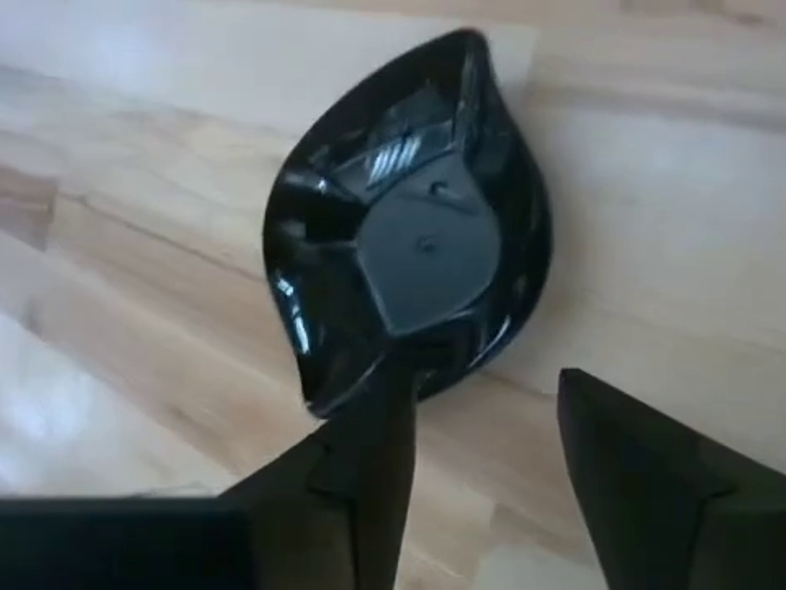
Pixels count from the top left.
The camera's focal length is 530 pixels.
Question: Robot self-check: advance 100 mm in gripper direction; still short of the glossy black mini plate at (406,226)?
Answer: No

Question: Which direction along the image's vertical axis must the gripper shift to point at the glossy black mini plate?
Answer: Up

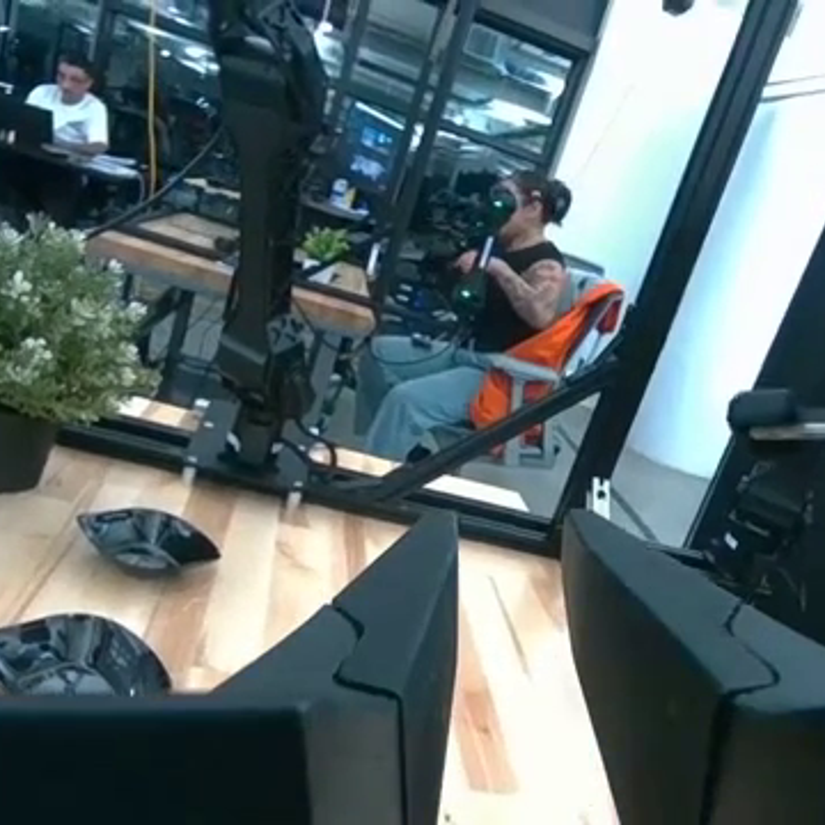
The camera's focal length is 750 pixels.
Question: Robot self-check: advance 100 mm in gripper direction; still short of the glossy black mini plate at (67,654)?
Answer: Yes

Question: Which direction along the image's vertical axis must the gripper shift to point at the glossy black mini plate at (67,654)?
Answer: Down

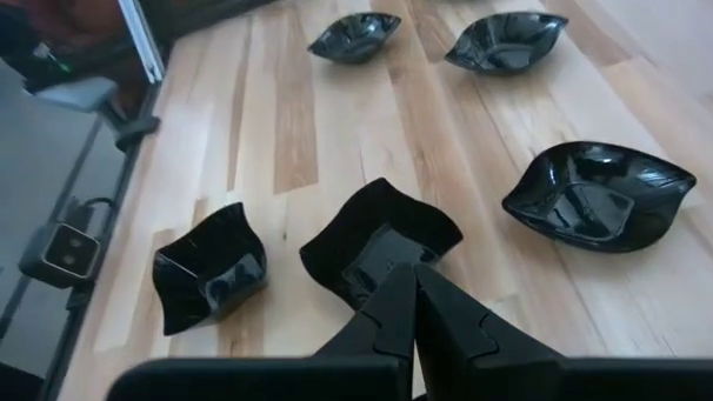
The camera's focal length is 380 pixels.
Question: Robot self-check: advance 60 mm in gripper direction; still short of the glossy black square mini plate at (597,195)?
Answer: Yes

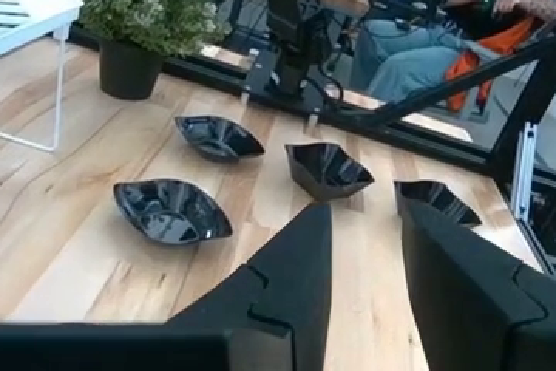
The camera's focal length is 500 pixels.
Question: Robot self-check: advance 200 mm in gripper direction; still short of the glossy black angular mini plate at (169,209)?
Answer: Yes

